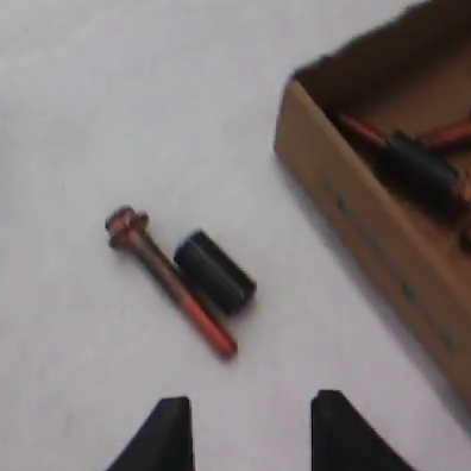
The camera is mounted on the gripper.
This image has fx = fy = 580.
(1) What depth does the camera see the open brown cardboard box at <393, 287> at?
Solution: 23.8 centimeters
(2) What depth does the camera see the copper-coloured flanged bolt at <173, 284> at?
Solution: 23.8 centimeters
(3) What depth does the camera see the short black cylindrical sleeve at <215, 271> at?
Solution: 23.4 centimeters
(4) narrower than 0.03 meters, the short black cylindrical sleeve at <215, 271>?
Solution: yes
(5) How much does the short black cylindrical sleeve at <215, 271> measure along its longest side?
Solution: 3.7 centimeters
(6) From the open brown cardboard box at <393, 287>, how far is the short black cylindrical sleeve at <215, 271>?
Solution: 7.2 centimeters
